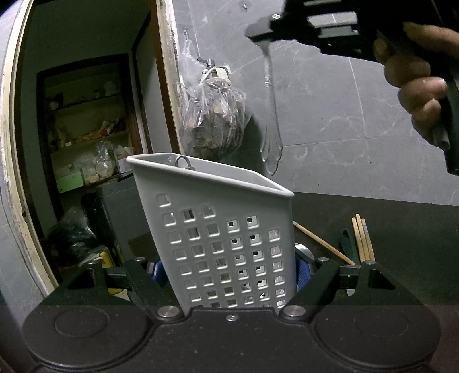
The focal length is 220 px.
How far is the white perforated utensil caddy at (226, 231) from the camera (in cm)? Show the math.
Actual span ≈ 7.0 cm
Opposite edges: (152, 234), (293, 230)
Span in pixels = √((293 - 152)² + (234 - 230)²) = 141 px
Distance = focal length · actual span / span in pixels = 220 · 7.0 / 141 = 10.9 cm
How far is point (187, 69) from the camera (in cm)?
71.8
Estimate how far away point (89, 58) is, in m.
1.389
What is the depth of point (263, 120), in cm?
66.2
